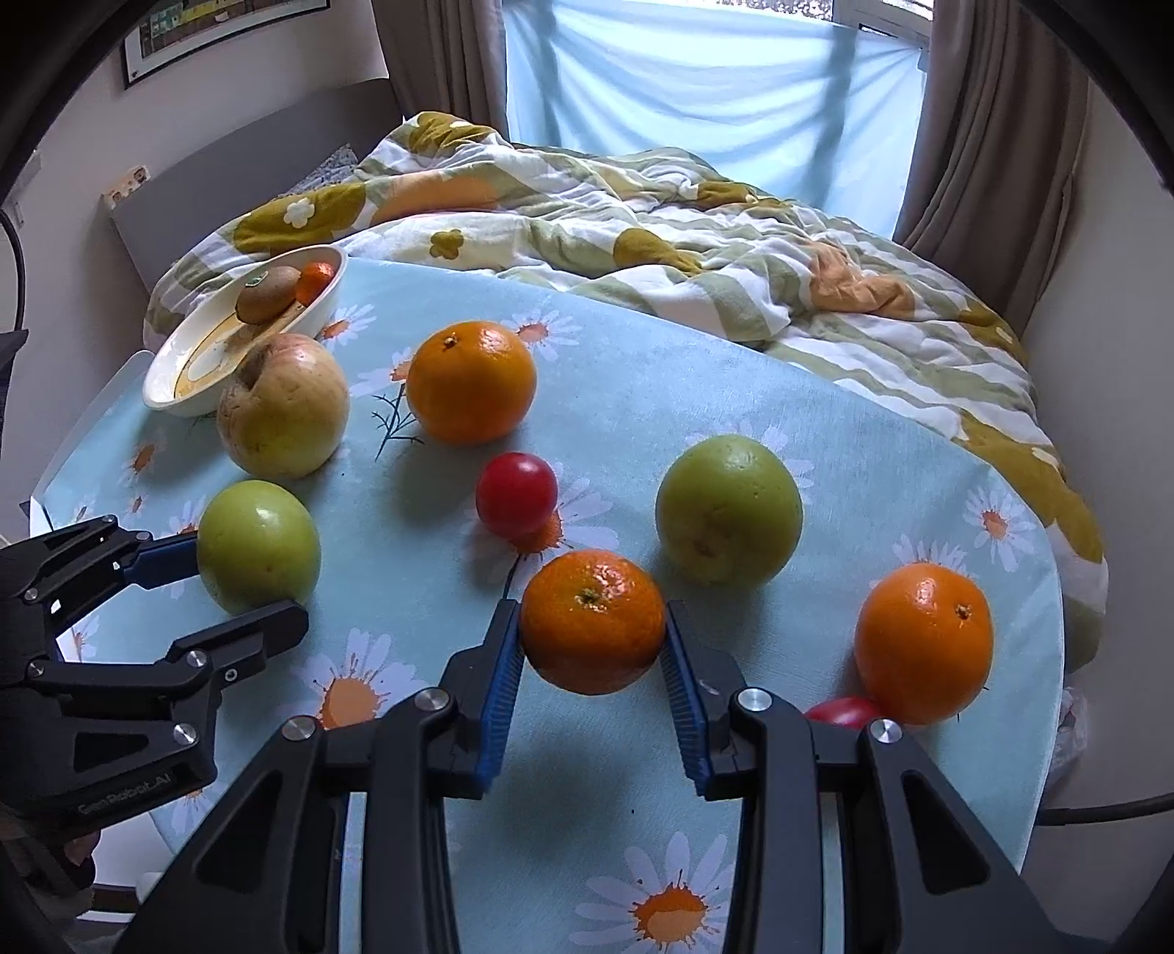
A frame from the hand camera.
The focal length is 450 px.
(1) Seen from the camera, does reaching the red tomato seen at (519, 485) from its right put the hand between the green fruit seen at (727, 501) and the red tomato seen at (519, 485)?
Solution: Yes
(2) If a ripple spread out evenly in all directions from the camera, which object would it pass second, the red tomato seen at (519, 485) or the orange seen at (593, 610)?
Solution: The red tomato
